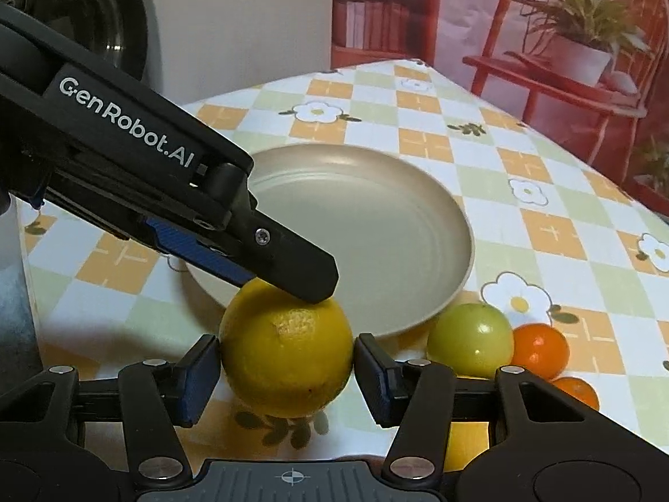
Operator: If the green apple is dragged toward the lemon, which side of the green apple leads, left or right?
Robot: Left.
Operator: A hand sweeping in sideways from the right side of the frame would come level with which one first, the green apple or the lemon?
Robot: The green apple.
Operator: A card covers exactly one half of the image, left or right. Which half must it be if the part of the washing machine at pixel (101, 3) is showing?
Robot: Right.
